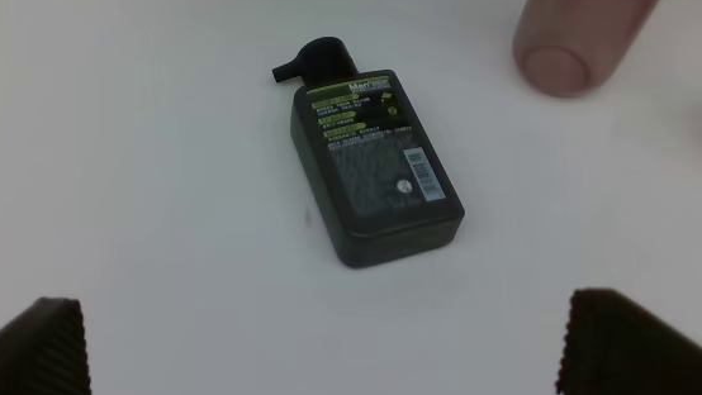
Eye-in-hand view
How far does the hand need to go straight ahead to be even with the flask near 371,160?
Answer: About 0.26 m.
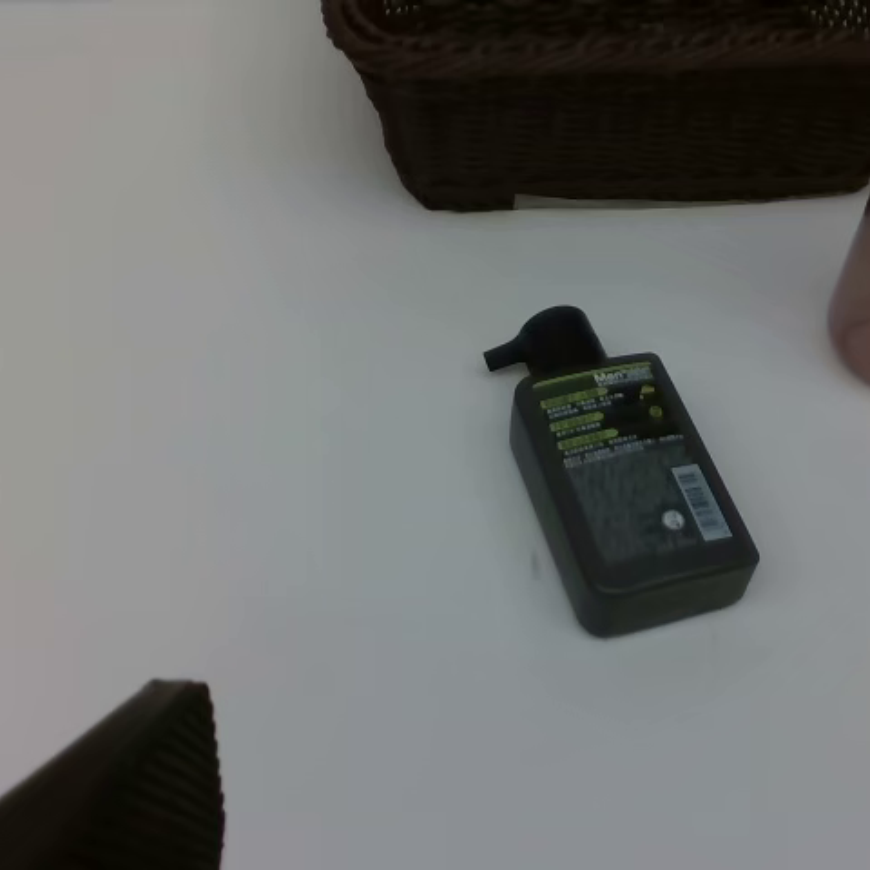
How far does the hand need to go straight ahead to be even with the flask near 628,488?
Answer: About 0.25 m.
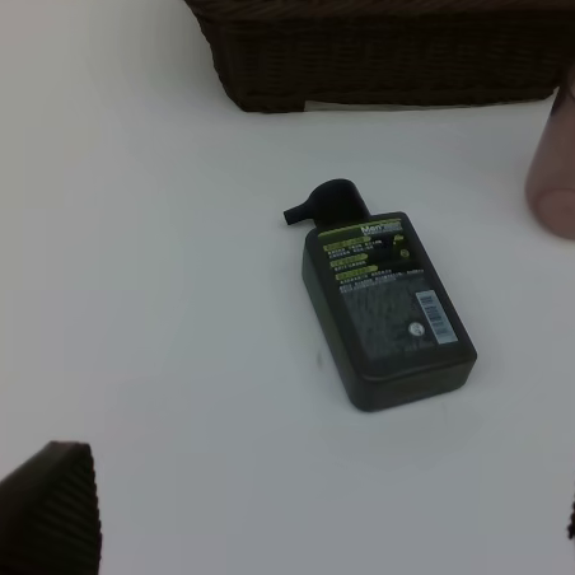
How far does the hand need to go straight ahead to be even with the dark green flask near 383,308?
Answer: About 0.25 m.
